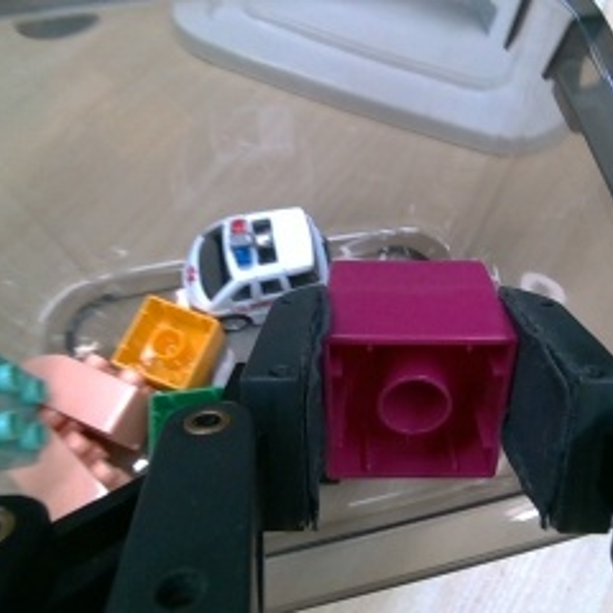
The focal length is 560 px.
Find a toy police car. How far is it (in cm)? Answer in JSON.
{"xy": [256, 261], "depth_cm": 22.0}
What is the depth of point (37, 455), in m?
0.192
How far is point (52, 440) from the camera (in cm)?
19.6
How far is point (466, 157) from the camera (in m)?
0.300
